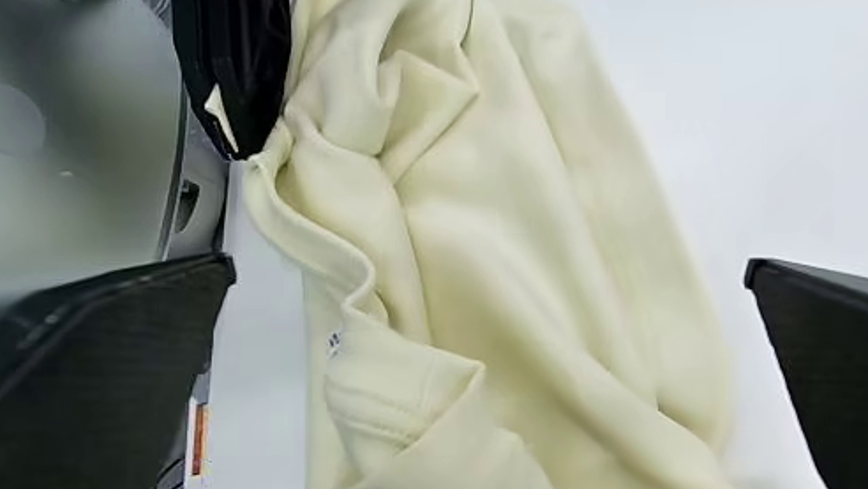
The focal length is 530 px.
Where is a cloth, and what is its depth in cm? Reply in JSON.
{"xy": [521, 403], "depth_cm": 14.9}
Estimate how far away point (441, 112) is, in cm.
18.0
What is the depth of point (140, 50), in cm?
19.7
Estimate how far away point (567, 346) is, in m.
0.145
